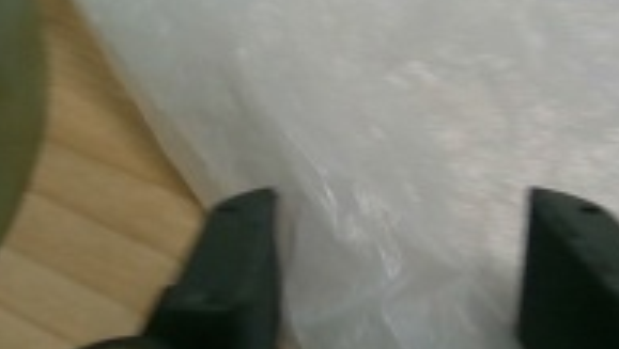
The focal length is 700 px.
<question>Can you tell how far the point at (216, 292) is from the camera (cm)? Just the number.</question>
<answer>7.0</answer>
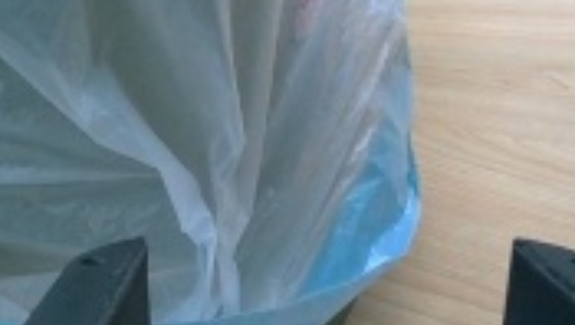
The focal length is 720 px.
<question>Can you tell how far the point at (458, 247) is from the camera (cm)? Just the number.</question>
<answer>25.7</answer>
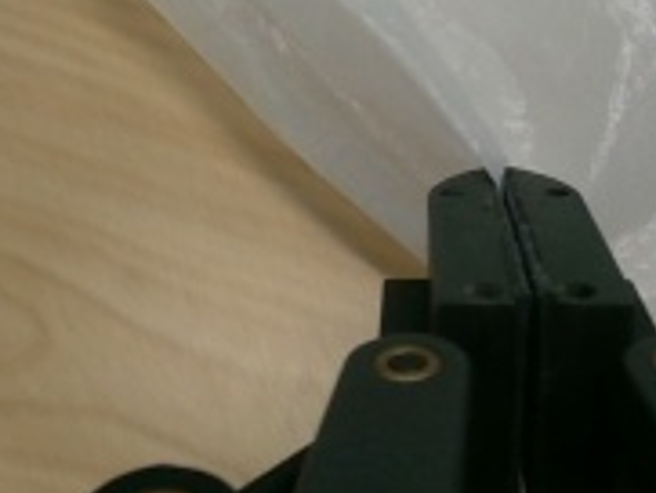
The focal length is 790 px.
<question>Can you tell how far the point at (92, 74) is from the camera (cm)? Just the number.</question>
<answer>15.1</answer>
